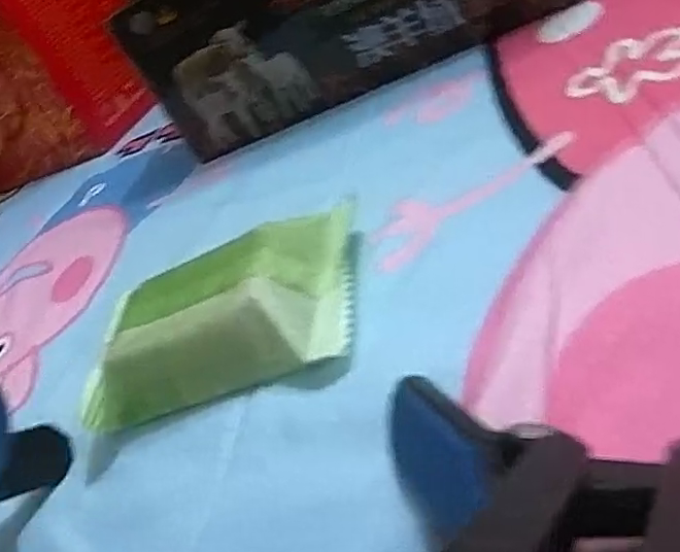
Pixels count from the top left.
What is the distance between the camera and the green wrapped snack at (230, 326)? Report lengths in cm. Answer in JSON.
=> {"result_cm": 19.3}
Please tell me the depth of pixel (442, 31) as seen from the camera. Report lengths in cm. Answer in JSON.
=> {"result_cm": 29.0}
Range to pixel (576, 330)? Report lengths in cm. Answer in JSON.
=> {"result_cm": 15.4}
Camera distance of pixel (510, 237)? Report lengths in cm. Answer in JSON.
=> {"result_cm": 18.8}
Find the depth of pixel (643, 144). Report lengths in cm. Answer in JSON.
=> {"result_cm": 18.4}
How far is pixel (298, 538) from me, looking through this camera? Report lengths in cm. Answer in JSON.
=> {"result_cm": 15.3}
